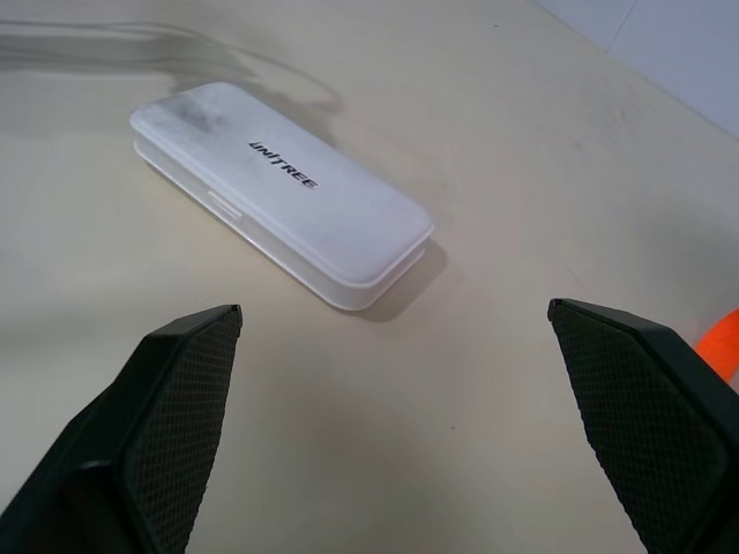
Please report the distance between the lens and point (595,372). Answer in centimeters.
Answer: approximately 8.4 centimetres
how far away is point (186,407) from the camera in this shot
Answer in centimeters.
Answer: approximately 7.1 centimetres
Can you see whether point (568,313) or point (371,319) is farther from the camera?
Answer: point (371,319)
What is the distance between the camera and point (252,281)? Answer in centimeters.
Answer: approximately 21.9 centimetres
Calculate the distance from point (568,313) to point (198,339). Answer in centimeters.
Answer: approximately 7.3 centimetres
